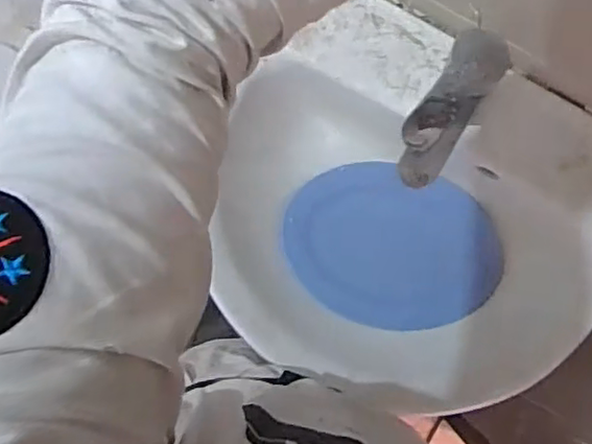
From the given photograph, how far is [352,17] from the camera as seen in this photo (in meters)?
0.675

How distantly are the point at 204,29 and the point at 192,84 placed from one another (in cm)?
2.2

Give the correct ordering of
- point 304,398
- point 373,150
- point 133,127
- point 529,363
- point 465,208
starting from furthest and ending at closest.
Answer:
point 373,150
point 465,208
point 529,363
point 304,398
point 133,127

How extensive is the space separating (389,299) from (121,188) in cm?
58.1

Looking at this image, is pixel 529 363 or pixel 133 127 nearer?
pixel 133 127

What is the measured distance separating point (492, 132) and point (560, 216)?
0.369 ft

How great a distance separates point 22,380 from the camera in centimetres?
19.3

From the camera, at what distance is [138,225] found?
0.746ft

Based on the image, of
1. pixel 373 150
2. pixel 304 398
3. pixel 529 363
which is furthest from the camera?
pixel 373 150

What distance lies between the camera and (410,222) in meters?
0.762

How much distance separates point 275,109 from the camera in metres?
0.798

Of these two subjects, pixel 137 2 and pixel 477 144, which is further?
pixel 477 144

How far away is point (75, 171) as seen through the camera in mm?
222

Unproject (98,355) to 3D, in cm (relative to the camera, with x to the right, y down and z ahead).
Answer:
(-6.0, 4.1, 20.7)

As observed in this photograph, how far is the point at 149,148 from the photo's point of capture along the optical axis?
0.233 metres

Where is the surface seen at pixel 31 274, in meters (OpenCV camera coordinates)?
(-0.081, 0.016, 0.208)

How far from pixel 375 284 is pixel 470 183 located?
0.164m

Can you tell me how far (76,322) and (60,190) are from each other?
0.044m

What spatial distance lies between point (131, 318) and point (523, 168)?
0.527 metres

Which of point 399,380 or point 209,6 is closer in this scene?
point 209,6

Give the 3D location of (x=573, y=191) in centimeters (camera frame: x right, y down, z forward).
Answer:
(28.8, -3.1, 65.0)

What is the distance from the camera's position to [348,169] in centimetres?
75.6

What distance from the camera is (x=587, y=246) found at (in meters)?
0.649
